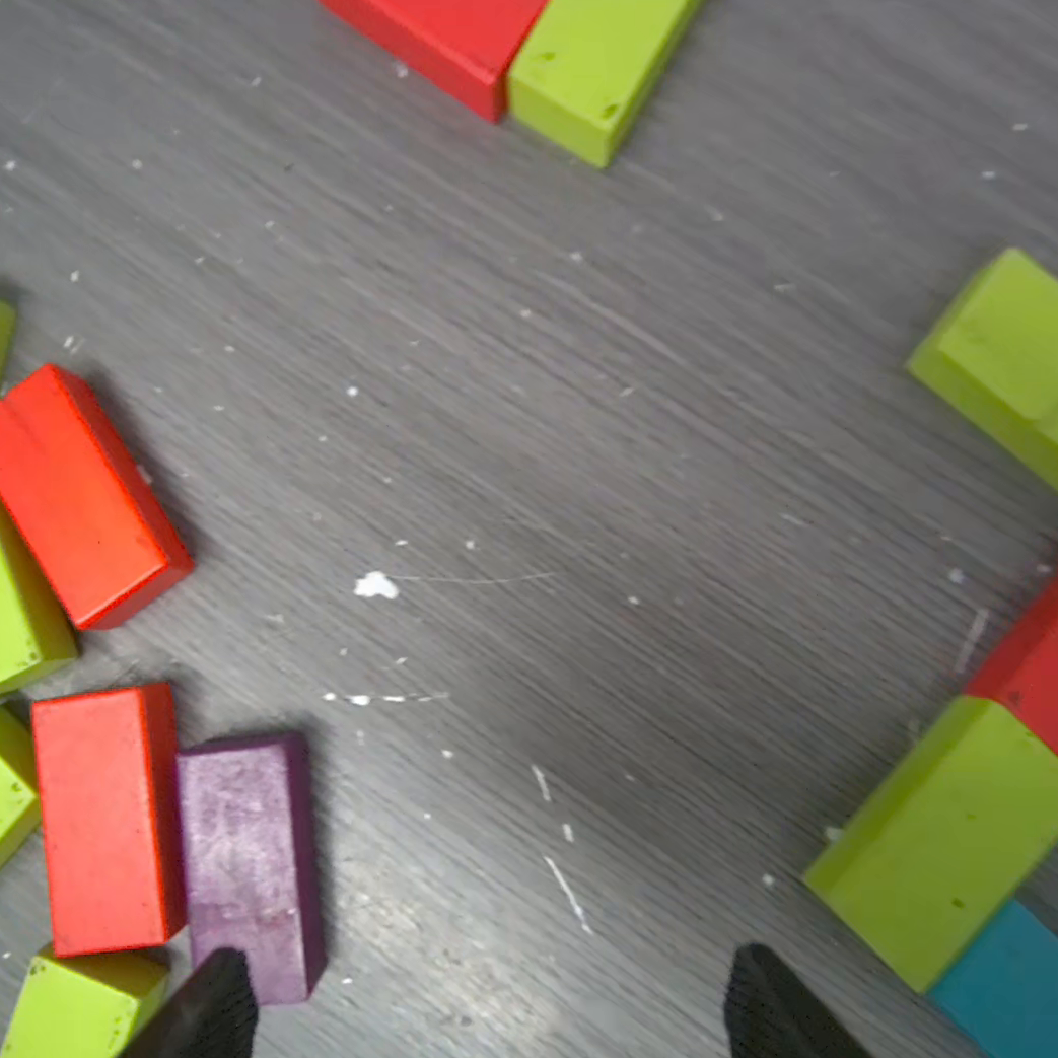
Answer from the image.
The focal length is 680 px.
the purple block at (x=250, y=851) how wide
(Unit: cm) 3.1
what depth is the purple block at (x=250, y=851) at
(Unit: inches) 6.4
